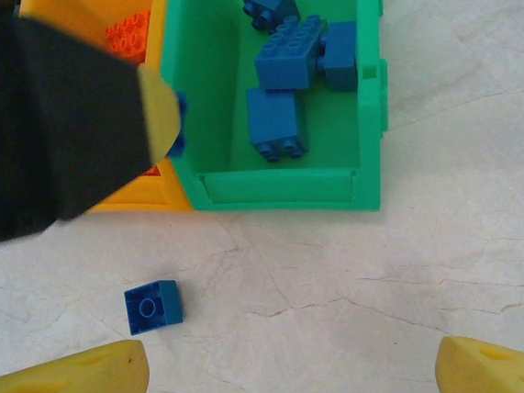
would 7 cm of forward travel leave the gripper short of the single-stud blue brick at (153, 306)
yep

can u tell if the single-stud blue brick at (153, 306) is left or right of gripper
left

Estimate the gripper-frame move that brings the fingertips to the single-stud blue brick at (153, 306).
left 9.5 cm; down 9.4 cm; forward 13.3 cm

